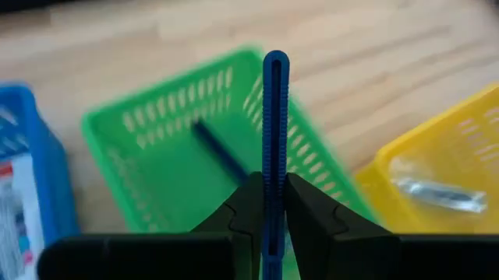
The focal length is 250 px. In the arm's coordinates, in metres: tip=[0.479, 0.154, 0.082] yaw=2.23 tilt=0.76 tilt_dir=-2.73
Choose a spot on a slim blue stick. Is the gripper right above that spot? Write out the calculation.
Slim blue stick: at (275, 117)
Where the gripper would land: (274, 186)
Error right in the image ≈ -0.005 m
Error up in the image ≈ 0.023 m
Image right, in the arm's axes = (cos(yaw), sin(yaw)) = (cos(2.23), sin(2.23)) = (-0.612, 0.790)
Image up, in the arm's axes = (-sin(yaw), cos(yaw)) = (-0.790, -0.612)
Move = error right × image right + error up × image up = -0.005 × (-0.612, 0.790) + 0.023 × (-0.790, -0.612) = (-0.015, -0.018) m
New position = tip + move = (0.479, 0.154) + (-0.015, -0.018) = (0.464, 0.136) m
Length of the move = √((-0.015)² + (-0.018)²) = 0.023 m
Lined up (within 0.02 m)? 0.023 ≥ 0.02, so no
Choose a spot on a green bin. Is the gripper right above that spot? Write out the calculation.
Green bin: at (183, 159)
Where the gripper would land: (274, 186)
Error right in the image ≈ -0.044 m
Error up in the image ≈ 0.036 m
Image right, in the arm's axes = (cos(yaw), sin(yaw)) = (cos(2.23), sin(2.23)) = (-0.612, 0.790)
Image up, in the arm's axes = (-sin(yaw), cos(yaw)) = (-0.790, -0.612)
Move = error right × image right + error up × image up = -0.044 × (-0.612, 0.790) + 0.036 × (-0.790, -0.612) = (-0.002, -0.057) m
New position = tip + move = (0.479, 0.154) + (-0.002, -0.057) = (0.477, 0.097) m
Length of the move = √((-0.002)² + (-0.057)²) = 0.057 m
Lined up (within 0.02 m)? 0.057 ≥ 0.02, so no
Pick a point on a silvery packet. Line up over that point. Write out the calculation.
Silvery packet: at (437, 194)
Where the gripper would land: (274, 186)
Error right in the image ≈ 0.164 m
Error up in the image ≈ 0.014 m (measured in the arm's xy plane; from this camera angle, the point appears below the landing spot)
Image right, in the arm's axes = (cos(yaw), sin(yaw)) = (cos(2.23), sin(2.23)) = (-0.612, 0.790)
Image up, in the arm's axes = (-sin(yaw), cos(yaw)) = (-0.790, -0.612)
Move = error right × image right + error up × image up = 0.164 × (-0.612, 0.790) + 0.014 × (-0.790, -0.612) = (-0.111, 0.121) m
New position = tip + move = (0.479, 0.154) + (-0.111, 0.121) = (0.368, 0.275) m
Length of the move = √((-0.111)² + 0.121²) = 0.164 m
Lined up before moving (within 0.02 m)? 0.164 ≥ 0.02, so no
